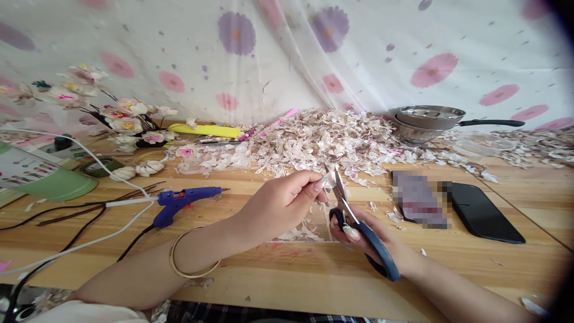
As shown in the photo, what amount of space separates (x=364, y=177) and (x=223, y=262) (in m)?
0.371

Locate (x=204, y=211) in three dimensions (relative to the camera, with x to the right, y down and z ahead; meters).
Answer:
(-0.180, 0.139, 0.302)

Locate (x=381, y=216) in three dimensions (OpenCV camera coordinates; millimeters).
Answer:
(190, 147, 288)

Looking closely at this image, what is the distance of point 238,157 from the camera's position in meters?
0.411

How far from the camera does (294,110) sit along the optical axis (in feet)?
1.669

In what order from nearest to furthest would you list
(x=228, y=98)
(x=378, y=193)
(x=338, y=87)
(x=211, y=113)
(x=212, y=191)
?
(x=212, y=191) → (x=378, y=193) → (x=338, y=87) → (x=228, y=98) → (x=211, y=113)

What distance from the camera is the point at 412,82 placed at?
41.6 centimetres

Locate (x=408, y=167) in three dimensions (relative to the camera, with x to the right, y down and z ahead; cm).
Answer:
(33.6, 1.9, 39.6)

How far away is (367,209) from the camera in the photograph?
299 mm

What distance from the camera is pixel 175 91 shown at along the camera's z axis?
0.479m

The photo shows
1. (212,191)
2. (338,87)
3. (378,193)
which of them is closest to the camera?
(212,191)

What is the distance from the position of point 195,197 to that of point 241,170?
144mm

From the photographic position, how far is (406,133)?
45.6 centimetres

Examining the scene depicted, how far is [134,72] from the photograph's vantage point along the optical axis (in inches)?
16.87

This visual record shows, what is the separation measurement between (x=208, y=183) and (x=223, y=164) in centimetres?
8.1

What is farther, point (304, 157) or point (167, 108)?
point (167, 108)

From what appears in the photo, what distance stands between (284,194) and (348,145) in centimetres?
35.3

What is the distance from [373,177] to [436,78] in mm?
420

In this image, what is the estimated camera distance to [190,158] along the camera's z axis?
431 millimetres

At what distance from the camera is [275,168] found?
0.395 meters

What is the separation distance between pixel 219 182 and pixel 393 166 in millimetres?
475

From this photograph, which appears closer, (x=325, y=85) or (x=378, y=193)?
(x=378, y=193)

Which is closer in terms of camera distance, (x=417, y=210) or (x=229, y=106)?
(x=417, y=210)
